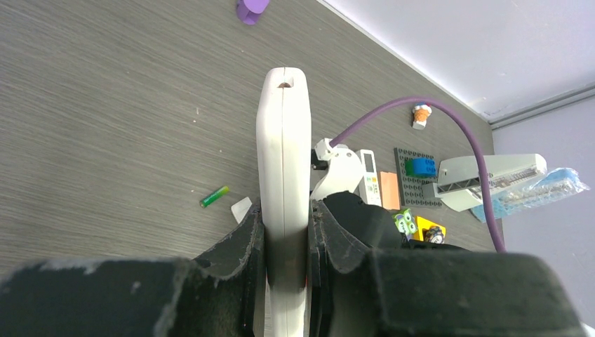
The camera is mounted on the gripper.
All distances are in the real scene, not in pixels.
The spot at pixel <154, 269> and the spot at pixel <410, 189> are 0.666 m apart.
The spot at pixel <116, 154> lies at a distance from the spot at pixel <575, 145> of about 1.053 m.
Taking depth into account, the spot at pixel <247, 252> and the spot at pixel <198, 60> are 0.446 m apart.
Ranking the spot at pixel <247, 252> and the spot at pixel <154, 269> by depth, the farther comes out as the spot at pixel <247, 252>.
